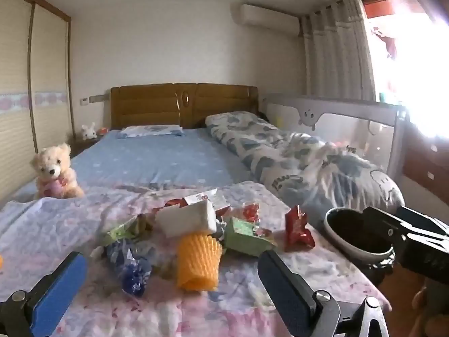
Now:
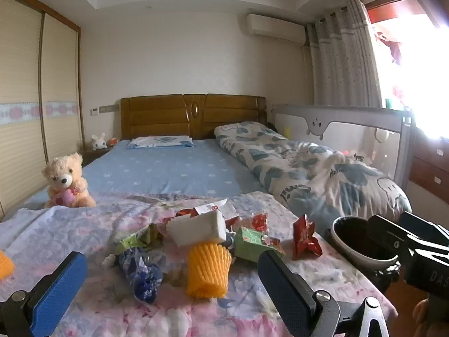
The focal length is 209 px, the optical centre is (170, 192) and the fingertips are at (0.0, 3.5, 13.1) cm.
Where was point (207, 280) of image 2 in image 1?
[198, 272]
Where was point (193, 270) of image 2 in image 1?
[183, 263]
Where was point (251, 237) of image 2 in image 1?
[242, 228]
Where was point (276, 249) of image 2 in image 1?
[268, 240]
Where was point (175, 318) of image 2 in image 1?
[165, 312]
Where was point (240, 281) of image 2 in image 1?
[231, 273]
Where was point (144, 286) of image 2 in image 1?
[133, 280]
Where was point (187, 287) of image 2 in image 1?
[177, 279]
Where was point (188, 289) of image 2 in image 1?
[178, 282]
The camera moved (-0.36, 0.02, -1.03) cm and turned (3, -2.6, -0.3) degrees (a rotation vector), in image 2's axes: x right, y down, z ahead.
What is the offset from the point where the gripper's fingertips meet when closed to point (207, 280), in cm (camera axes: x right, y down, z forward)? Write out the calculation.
In image 1: (198, 272)
Lens distortion: small
Without the rotation = (198, 272) rotated by (-3, 2.6, 0.3) degrees = (208, 286)
Disparity in y = 286 - 280 = 6 px, too small to triangulate
Estimated depth ≈ 24.8 cm
Right of the camera ≈ 4.7 cm
Down from the camera ≈ 11.2 cm
From the fingertips = (right, down, depth) - fingertips = (4.7, 11.2, 24.8) - (0.0, 3.5, 13.1) = (4.7, 7.7, 11.7) cm
Would closing now pinch that exact spot? no
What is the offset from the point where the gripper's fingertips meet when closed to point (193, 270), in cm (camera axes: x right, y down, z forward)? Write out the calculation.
In image 1: (183, 263)
Lens distortion: small
Without the rotation = (183, 263) rotated by (-3, 2.6, 0.3) degrees = (192, 276)
Disparity in y = 276 - 270 = 6 px, too small to triangulate
Estimated depth ≈ 27.2 cm
Right of the camera ≈ 3.1 cm
Down from the camera ≈ 10.8 cm
From the fingertips = (right, down, depth) - fingertips = (3.1, 10.8, 27.2) - (0.0, 3.5, 13.1) = (3.1, 7.3, 14.1) cm
Would closing now pinch that exact spot? no
